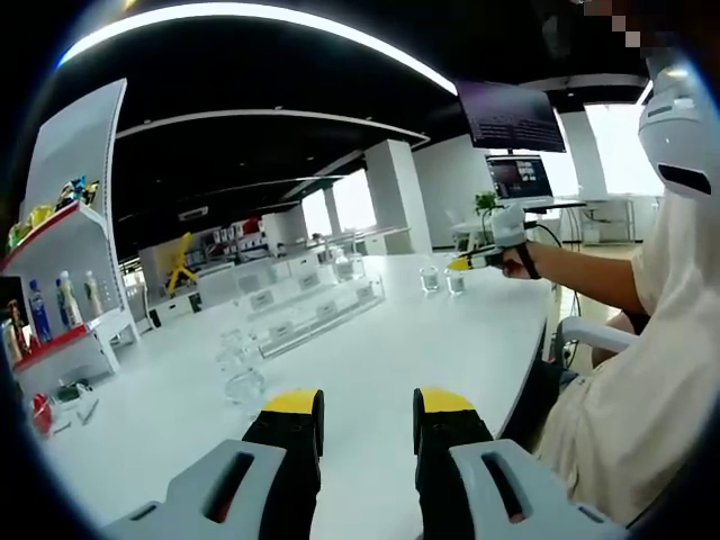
measured depth of the surface at (275,252): 5.51 m
sensor-to-surface at (299,370) distance: 0.35 m
line length the surface at (242,385) to the surface at (299,370): 0.19 m
the surface at (242,385) camera range: 0.17 m
